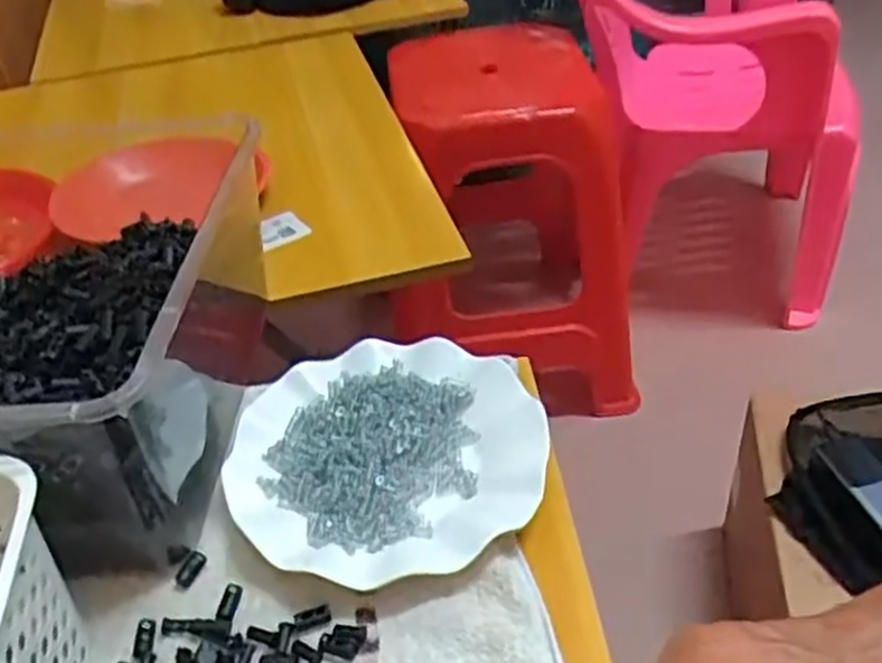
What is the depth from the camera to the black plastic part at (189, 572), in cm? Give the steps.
Opposite edges: (202, 553), (178, 586)
Actual span across the view ≈ 2.3 cm
Span in the image = √((202 − 178)² + (586 − 553)²) = 41 px
Focal length ≈ 830 px
Distance from the camera = focal length × actual span ÷ span in the image = 830 × 2.3 ÷ 41 = 46.6 cm
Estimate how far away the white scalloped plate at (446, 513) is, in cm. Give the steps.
Opposite edges: (223, 462), (549, 462)
Actual span across the view ≈ 19.5 cm
Span in the image = 549 − 223 = 326 px
Distance from the camera = focal length × actual span ÷ span in the image = 830 × 19.5 ÷ 326 = 49.6 cm
